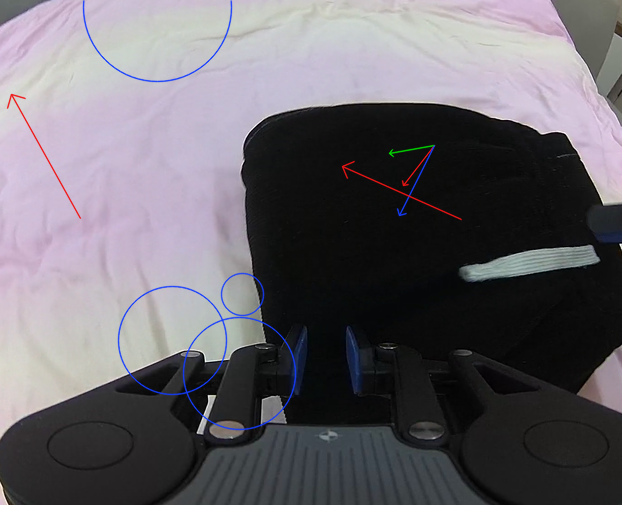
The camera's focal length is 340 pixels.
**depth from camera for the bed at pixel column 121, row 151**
about 27.9 cm

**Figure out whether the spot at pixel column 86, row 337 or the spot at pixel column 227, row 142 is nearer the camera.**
the spot at pixel column 86, row 337

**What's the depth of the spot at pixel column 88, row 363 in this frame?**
about 18.4 cm

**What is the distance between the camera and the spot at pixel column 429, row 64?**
about 40.7 cm

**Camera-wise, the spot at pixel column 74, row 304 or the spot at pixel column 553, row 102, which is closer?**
the spot at pixel column 74, row 304

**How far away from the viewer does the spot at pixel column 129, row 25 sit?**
about 40.7 cm

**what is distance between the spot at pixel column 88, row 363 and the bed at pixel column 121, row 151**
about 19.9 cm

